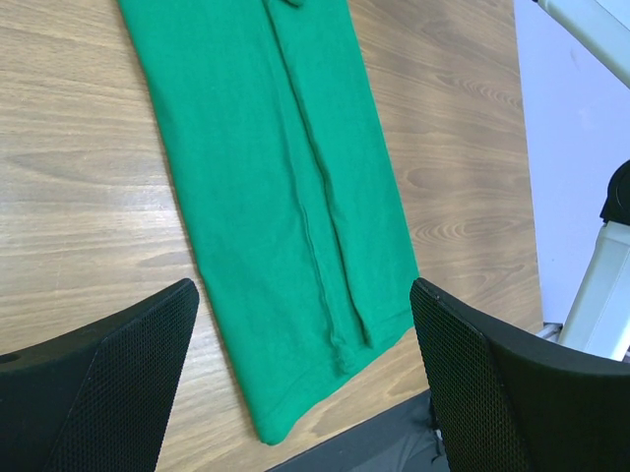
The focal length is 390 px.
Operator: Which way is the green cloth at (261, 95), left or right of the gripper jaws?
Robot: left
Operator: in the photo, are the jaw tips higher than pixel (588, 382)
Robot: yes
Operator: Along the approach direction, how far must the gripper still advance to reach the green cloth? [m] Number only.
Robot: 0.221
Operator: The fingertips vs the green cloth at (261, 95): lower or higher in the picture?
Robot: lower
